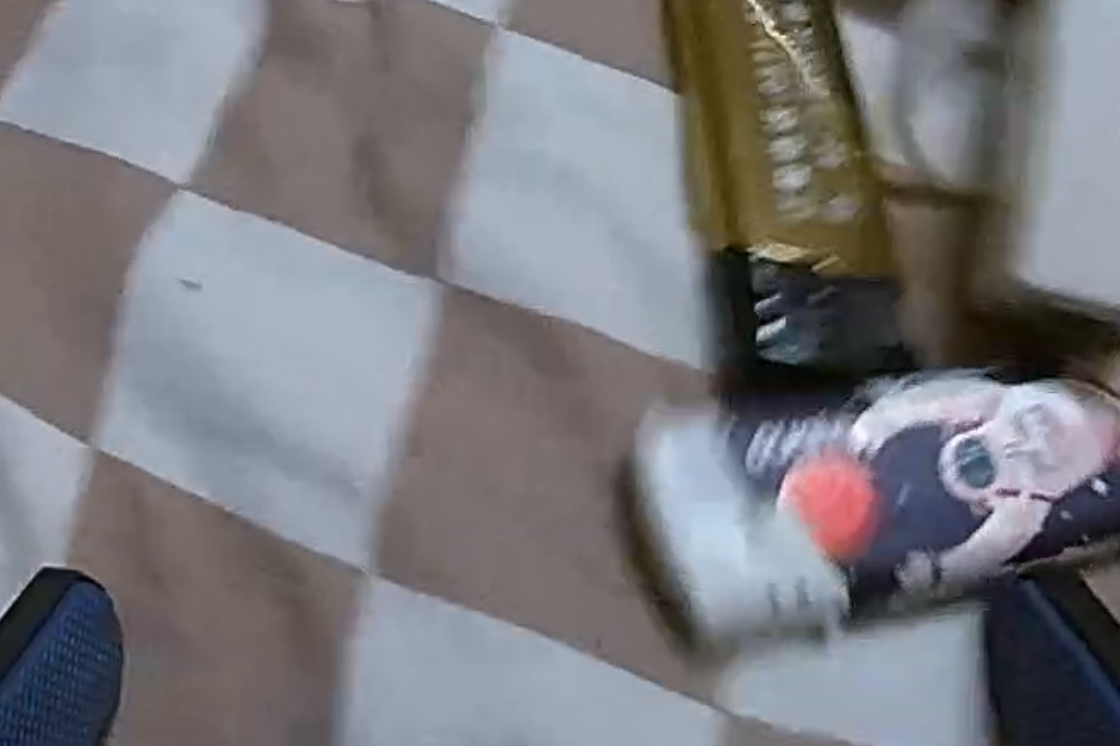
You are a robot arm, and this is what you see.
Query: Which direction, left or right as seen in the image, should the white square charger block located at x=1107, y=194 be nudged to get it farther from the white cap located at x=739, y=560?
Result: right
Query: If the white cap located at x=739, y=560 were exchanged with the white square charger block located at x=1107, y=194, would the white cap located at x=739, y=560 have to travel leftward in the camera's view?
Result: no
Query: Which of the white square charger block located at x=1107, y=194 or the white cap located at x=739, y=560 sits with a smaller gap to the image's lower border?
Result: the white cap
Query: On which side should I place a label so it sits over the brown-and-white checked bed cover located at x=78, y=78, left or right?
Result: left
